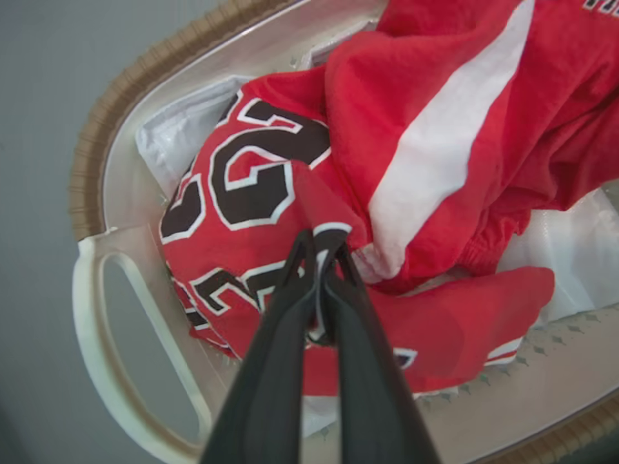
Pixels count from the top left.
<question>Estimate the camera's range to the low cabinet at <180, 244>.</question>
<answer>There isn't a low cabinet in this view.</answer>
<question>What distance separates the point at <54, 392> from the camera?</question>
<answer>~311 mm.</answer>
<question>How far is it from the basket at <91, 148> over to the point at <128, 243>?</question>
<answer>~46 mm.</answer>
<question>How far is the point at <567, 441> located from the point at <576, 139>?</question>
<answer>~139 mm.</answer>
